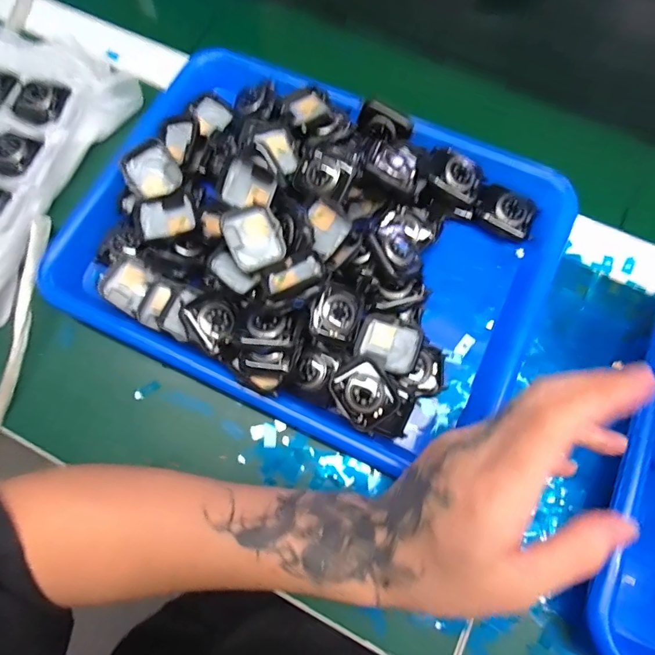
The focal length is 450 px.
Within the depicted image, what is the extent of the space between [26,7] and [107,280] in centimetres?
30.5

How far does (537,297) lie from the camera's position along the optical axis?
30.9 centimetres

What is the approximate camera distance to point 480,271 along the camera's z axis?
334 mm

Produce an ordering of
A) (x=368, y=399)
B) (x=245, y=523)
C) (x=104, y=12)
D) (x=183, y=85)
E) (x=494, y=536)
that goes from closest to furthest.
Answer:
(x=494, y=536) < (x=245, y=523) < (x=368, y=399) < (x=183, y=85) < (x=104, y=12)

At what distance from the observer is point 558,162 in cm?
184.3

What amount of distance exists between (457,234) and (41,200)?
1.051 feet

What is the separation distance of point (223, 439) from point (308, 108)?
0.26 meters

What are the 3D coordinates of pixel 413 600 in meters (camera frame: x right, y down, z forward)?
(0.039, 0.125, 0.206)

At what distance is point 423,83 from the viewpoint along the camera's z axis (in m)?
1.87

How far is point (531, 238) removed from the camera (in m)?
0.34

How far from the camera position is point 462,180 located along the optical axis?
0.33m

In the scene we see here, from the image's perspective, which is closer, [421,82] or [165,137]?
[165,137]

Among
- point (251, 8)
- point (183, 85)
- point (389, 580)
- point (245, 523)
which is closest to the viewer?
point (389, 580)

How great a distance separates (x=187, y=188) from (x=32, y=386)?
0.18 meters

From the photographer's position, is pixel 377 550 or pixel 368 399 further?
pixel 368 399

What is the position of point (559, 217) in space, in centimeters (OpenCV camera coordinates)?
(17.0, -8.1, 32.7)

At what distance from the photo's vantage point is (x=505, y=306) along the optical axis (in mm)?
328

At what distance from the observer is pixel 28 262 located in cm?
32.3

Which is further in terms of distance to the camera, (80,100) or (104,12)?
(104,12)

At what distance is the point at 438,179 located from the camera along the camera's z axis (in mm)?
329

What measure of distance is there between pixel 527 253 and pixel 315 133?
185 mm

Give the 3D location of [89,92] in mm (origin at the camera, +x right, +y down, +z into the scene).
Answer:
(-193, -191, 363)

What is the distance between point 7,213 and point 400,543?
35.8cm
